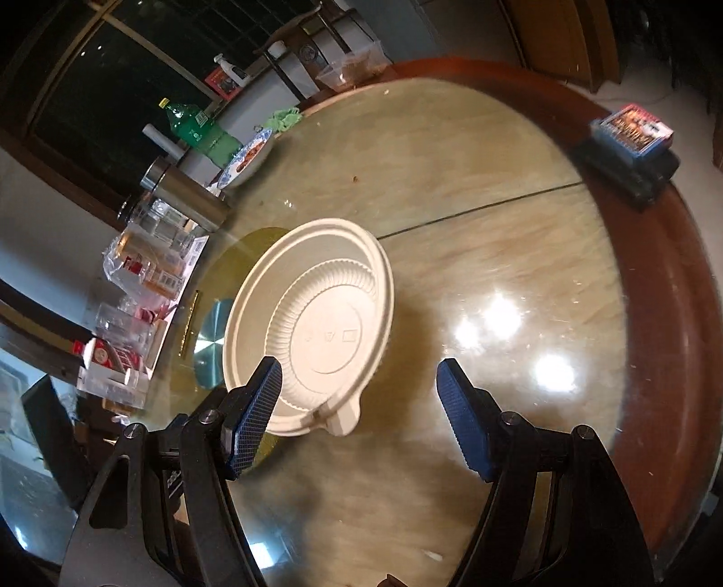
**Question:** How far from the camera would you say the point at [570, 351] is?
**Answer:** ~13.6 cm.

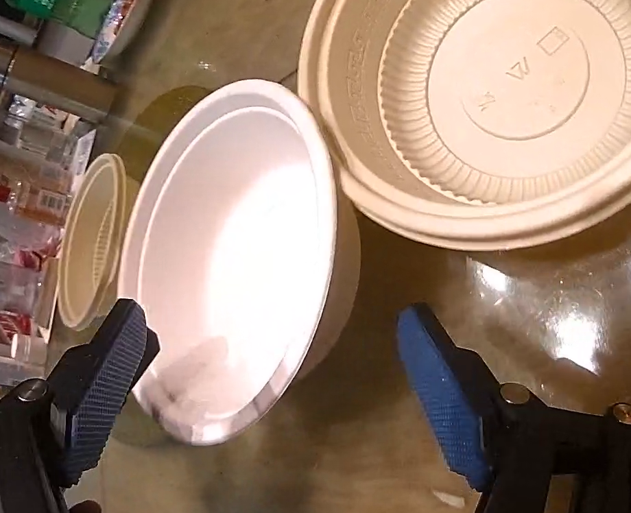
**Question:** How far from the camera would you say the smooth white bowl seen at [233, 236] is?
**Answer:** ~21.5 cm.

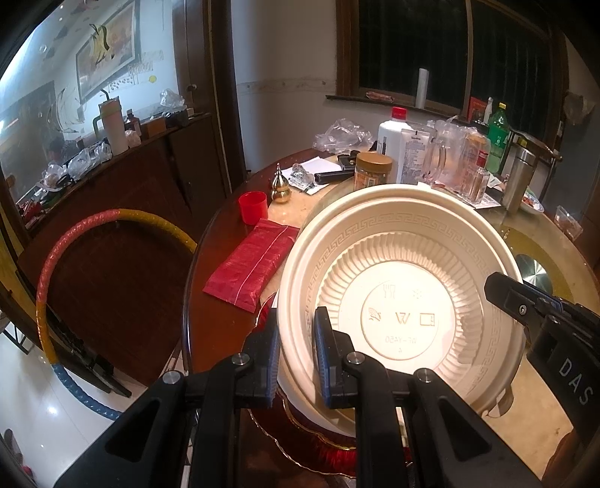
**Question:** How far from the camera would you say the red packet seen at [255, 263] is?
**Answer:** ~32.8 cm.

